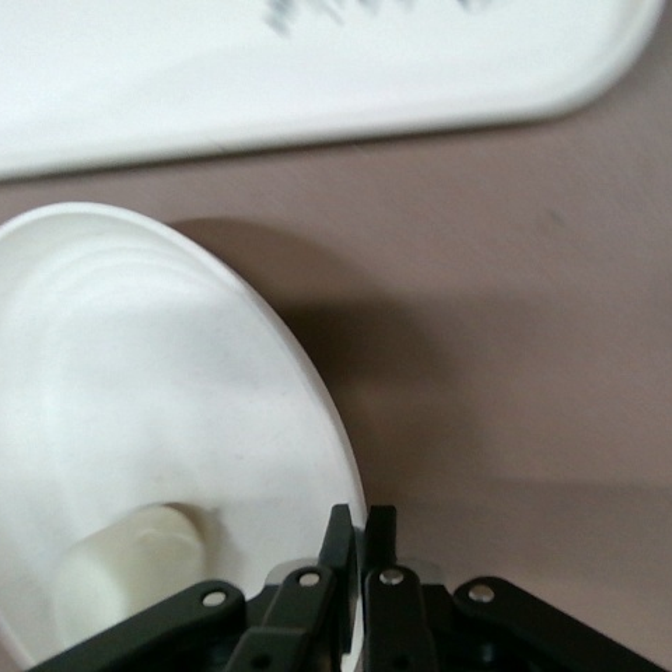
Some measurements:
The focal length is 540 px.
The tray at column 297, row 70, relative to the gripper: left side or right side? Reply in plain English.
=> Left, I think.
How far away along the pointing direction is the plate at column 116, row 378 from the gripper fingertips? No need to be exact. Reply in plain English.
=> Something like 4 cm.
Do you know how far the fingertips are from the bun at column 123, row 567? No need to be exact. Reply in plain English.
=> I estimate 9 cm.
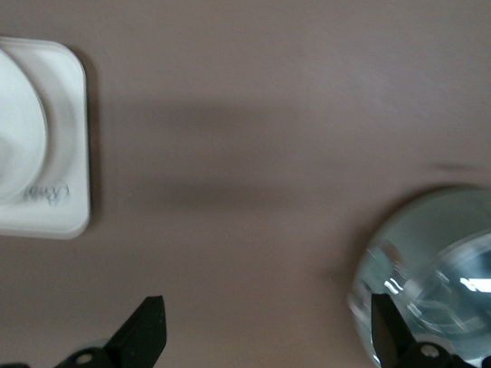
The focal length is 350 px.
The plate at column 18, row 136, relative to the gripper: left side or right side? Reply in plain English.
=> Left, I think.
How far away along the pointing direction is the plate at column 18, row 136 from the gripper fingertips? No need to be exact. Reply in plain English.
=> Something like 25 cm.
